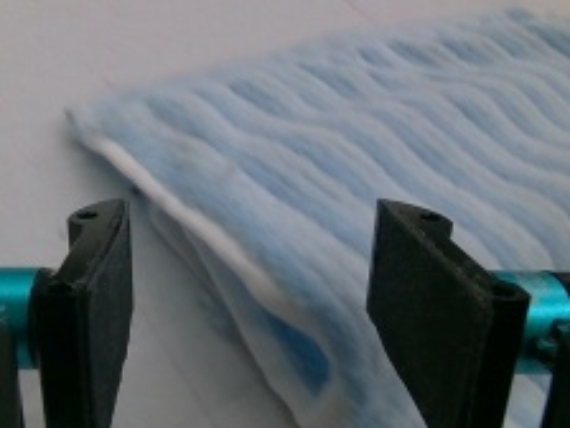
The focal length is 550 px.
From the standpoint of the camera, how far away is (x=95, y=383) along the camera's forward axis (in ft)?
0.234

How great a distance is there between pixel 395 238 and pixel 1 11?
0.184 meters

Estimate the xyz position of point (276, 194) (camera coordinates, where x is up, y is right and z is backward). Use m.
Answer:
(0.005, -0.003, -0.161)

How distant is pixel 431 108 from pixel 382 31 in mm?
69

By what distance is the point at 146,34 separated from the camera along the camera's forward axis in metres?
0.219

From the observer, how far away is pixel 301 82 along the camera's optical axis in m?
0.218

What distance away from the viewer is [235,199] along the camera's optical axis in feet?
0.474

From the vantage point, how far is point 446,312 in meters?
0.083

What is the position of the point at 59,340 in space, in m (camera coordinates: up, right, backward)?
(-0.017, -0.029, -0.069)

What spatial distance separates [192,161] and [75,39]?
0.083 m

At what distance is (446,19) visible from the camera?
308 mm

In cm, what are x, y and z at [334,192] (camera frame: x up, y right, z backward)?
(0.6, 1.4, -17.0)

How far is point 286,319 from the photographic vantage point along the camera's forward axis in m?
0.121

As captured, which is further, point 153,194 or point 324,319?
point 153,194

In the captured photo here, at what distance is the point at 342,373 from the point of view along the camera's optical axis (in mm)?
114

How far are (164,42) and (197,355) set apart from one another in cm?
13.7

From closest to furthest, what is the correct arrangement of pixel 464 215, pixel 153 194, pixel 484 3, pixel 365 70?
1. pixel 153 194
2. pixel 464 215
3. pixel 365 70
4. pixel 484 3

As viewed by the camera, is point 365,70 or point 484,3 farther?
point 484,3

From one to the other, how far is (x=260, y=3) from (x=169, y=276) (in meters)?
0.168

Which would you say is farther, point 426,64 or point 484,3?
point 484,3

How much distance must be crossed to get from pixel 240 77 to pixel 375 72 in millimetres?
62

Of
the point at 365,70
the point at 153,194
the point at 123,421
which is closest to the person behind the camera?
the point at 123,421

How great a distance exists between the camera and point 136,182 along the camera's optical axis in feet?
0.497
